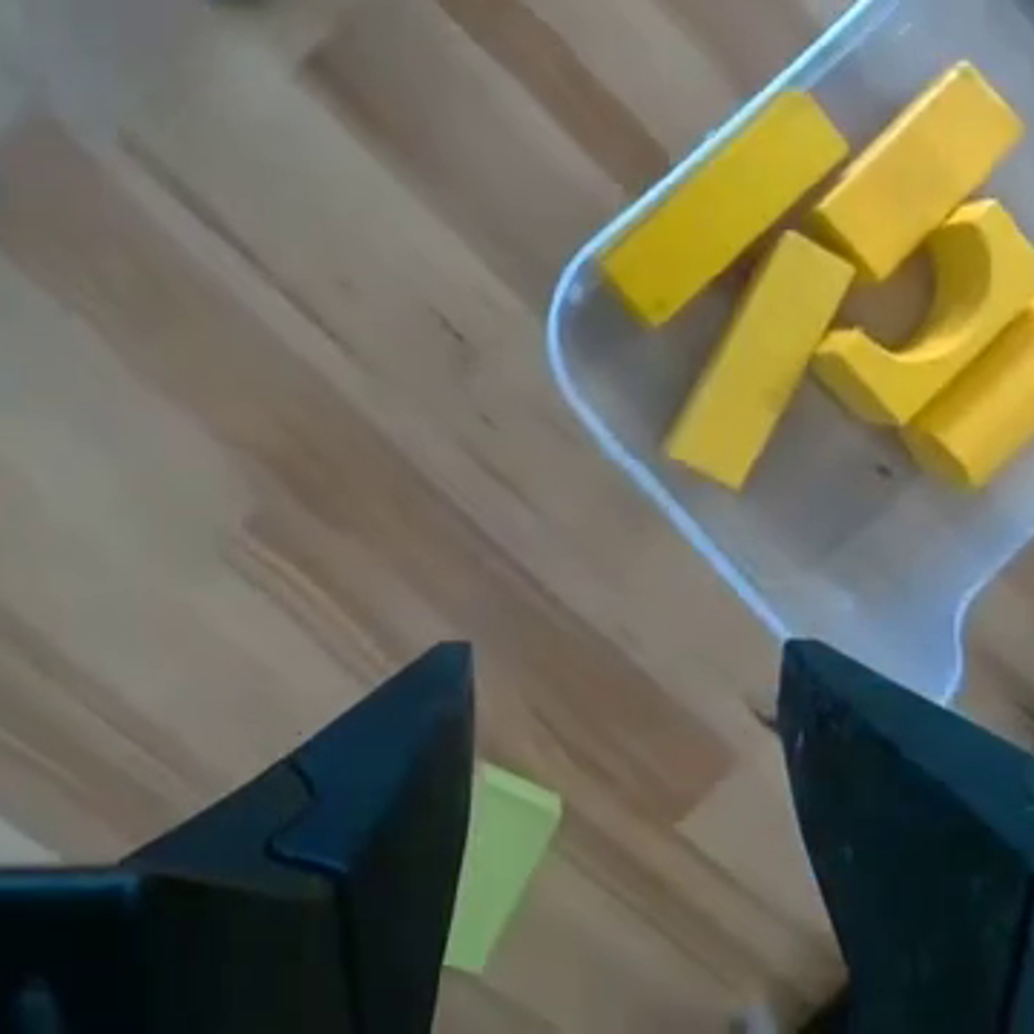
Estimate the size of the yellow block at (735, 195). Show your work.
Physical span ≈ 7.5 cm
Endpoints: (623, 297), (824, 116)
Span in the image = √((824 - 623)² + (297 - 116)²) = 270 px
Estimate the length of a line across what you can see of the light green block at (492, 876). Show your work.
Physical span ≈ 6.6 cm
Endpoints: (461, 970), (525, 779)
Span in the image = √((525 - 461)² + (970 - 779)²) = 201 px
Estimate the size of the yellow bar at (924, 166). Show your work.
Physical span ≈ 6.2 cm
Endpoints: (839, 251), (996, 95)
Span in the image = √((996 - 839)² + (251 - 95)²) = 221 px
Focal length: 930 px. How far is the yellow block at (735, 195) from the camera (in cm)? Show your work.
Distance from the camera = focal length × physical span / span in the image = 930 × 7.5 / 270 = 25.8 cm
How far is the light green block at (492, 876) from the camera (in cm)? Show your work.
Distance from the camera = focal length × physical span / span in the image = 930 × 6.6 / 201 = 30.5 cm
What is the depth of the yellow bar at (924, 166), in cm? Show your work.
Distance from the camera = focal length × physical span / span in the image = 930 × 6.2 / 221 = 26.1 cm
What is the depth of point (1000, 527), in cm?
31.4
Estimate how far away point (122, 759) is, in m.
0.289
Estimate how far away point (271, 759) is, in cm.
29.5
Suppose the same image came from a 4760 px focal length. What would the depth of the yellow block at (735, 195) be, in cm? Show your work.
Distance from the camera = focal length × physical span / span in the image = 4760 × 7.5 / 270 = 132.2 cm
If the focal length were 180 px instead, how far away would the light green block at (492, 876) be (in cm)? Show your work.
Distance from the camera = focal length × physical span / span in the image = 180 × 6.6 / 201 = 5.9 cm
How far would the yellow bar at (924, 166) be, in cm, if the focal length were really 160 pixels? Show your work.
Distance from the camera = focal length × physical span / span in the image = 160 × 6.2 / 221 = 4.5 cm
